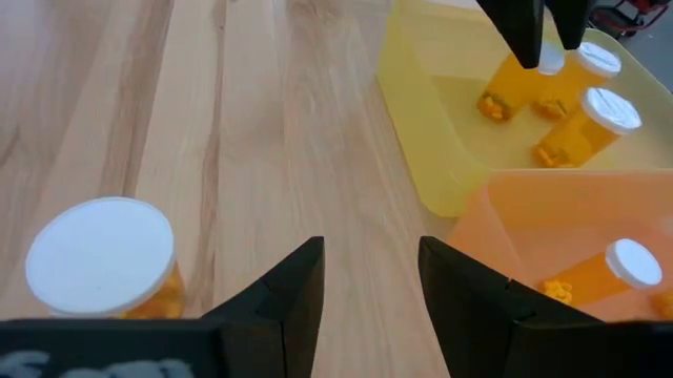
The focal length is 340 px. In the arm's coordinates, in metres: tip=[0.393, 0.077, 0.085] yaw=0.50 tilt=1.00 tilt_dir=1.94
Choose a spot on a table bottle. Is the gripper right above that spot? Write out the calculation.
Table bottle: at (100, 257)
Spot straight below the gripper: (322, 327)
Error right in the picture ≈ -0.090 m
Error up in the picture ≈ 0.001 m
Picture right, in the arm's axes = (cos(yaw), sin(yaw)) = (cos(0.50), sin(0.50)) = (0.878, 0.479)
Picture up, in the arm's axes = (-sin(yaw), cos(yaw)) = (-0.479, 0.878)
Move = error right × picture right + error up × picture up = -0.090 × (0.878, 0.479) + 0.001 × (-0.479, 0.878) = (-0.079, -0.042) m
Goal = tip + move = (0.393, 0.077) + (-0.079, -0.042) = (0.314, 0.035) m
Length of the move = √((-0.079)² + (-0.042)²) = 0.089 m
Lined up (within 0.02 m)? 0.089 ≥ 0.02, so no
